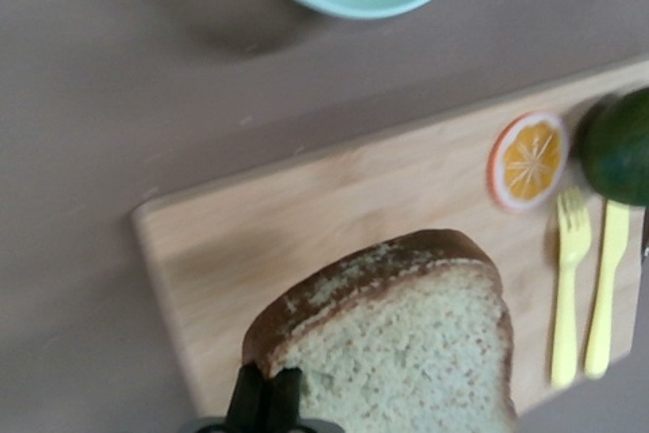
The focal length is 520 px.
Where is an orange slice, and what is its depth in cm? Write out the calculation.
Position in the image: (529, 153)
Opposite edges: (504, 207), (551, 113)
Apparent size = √((551 - 504)² + (207 - 113)²) = 105 px
Real size ≈ 5.9 cm
Depth = focal length × real size / apparent size = 520 × 5.9 / 105 = 29.2 cm
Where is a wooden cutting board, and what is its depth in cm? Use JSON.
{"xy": [227, 243], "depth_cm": 24.5}
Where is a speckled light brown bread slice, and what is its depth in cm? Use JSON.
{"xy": [398, 335], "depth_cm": 17.0}
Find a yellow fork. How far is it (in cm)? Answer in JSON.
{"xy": [575, 227], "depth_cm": 32.7}
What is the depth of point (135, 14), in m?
0.211
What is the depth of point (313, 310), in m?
0.155
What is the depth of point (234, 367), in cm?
26.9
